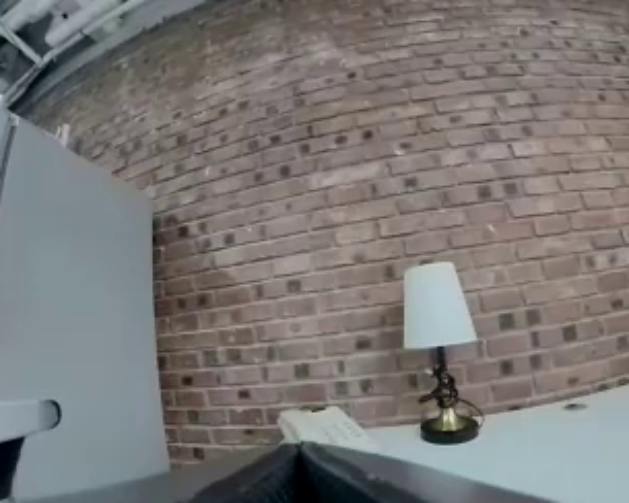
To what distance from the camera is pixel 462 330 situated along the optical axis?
0.583 m

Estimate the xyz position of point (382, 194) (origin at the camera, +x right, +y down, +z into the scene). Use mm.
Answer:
(187, -158, 855)

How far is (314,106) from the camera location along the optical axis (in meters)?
0.962

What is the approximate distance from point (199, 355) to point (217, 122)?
0.774 meters

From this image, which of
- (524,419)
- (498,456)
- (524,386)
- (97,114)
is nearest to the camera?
(498,456)

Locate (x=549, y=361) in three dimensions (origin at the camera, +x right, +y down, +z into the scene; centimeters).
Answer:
(61.4, 26.8, 66.9)

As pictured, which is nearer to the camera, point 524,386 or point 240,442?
point 524,386

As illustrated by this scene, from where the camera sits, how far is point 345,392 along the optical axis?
75.6 centimetres

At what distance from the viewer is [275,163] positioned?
94.2 centimetres

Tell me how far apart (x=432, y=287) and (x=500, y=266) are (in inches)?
10.95

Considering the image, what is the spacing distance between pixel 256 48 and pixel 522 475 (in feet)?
4.663

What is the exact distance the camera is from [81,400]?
517mm

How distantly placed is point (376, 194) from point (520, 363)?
59.0 cm

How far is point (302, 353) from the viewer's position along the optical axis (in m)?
0.802

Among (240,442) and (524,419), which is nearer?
(524,419)

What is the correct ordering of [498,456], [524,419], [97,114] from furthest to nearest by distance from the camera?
[97,114]
[524,419]
[498,456]

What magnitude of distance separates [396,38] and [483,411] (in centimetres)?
117.7

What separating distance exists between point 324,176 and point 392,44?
1.786ft

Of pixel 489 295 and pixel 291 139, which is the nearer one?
pixel 489 295

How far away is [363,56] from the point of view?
972 mm

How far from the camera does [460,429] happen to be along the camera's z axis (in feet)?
1.820

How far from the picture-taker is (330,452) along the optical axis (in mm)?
93

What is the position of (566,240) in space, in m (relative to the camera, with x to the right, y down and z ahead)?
(0.685, -0.049, 0.729)
